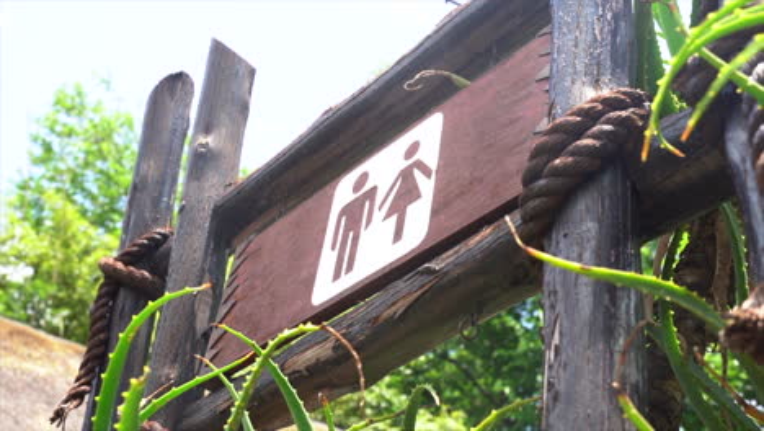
- the rope coil around post at pixel (103, 311) measured length: 0.44 m
- the knotted rope at pixel (578, 152) vs the white pictogram nearer camera: The knotted rope
- the rope coil around post at pixel (103, 311) span across: 0.13 m
- max dimension of the white pictogram: 0.36 m
- camera depth of the rope coil around post at pixel (103, 311): 3.30 m
